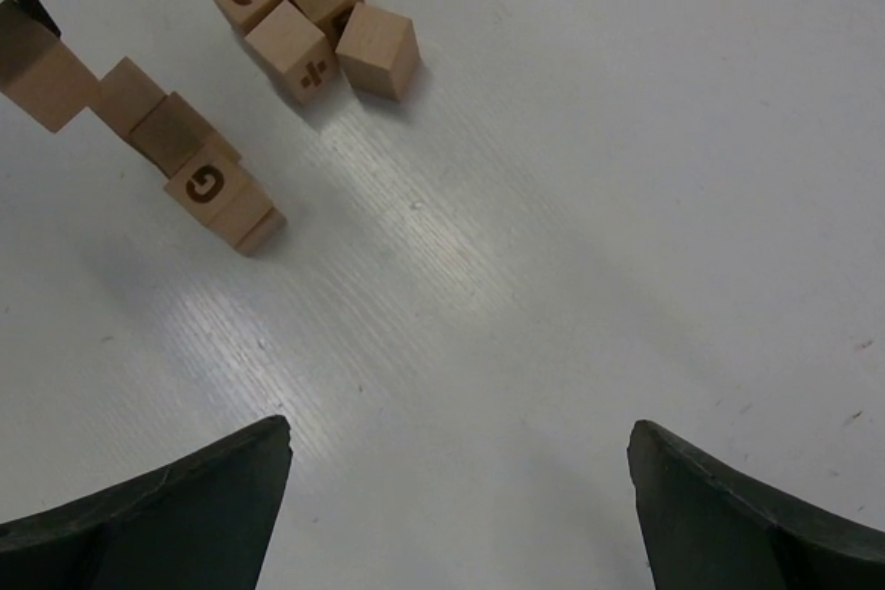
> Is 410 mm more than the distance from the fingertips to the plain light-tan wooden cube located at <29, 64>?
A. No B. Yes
B
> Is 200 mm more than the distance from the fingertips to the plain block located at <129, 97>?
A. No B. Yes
A
